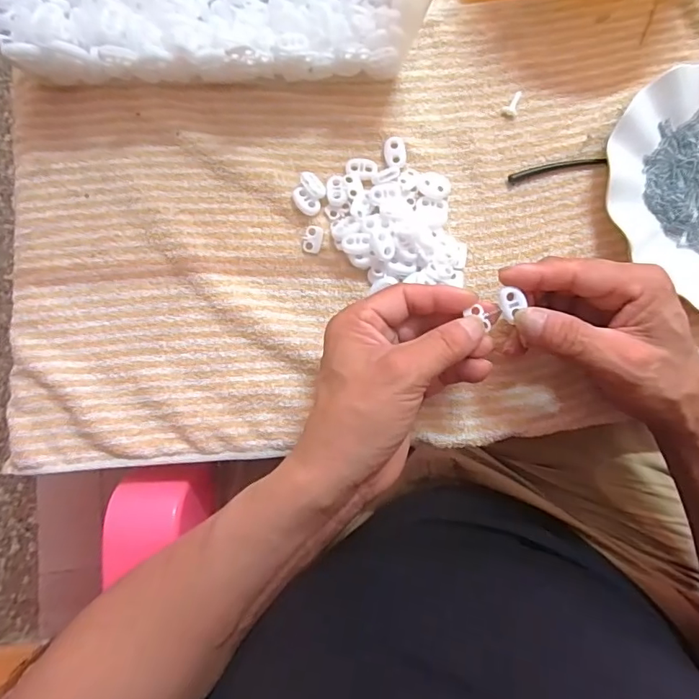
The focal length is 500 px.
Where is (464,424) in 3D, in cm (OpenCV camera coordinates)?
(7.7, 4.8, 33.9)

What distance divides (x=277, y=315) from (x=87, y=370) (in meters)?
0.129

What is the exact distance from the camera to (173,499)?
345 mm

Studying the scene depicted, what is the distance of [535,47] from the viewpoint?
13.80 inches

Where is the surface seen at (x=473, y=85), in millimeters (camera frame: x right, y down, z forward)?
(93, -198, 351)

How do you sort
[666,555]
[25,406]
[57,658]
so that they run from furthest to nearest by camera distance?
[666,555] > [25,406] > [57,658]

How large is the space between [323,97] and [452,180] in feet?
0.372

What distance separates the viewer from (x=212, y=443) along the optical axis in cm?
33.6

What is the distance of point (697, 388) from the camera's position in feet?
0.864

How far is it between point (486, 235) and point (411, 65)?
0.457 feet

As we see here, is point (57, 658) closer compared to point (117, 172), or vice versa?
point (57, 658)

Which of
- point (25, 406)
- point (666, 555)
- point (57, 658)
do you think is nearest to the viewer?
point (57, 658)

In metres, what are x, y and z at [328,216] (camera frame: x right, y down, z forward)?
(-0.014, -0.095, 0.343)

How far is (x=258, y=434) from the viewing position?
13.38 inches

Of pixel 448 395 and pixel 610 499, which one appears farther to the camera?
pixel 610 499

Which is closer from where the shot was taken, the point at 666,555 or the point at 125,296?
the point at 125,296

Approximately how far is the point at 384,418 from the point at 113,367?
194 millimetres

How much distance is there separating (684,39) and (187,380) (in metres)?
0.451

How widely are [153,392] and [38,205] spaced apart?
0.154m

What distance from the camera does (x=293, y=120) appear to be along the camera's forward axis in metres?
0.350

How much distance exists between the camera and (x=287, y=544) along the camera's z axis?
27.5cm

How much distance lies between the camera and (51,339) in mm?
340

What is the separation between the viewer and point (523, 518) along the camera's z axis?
0.398m
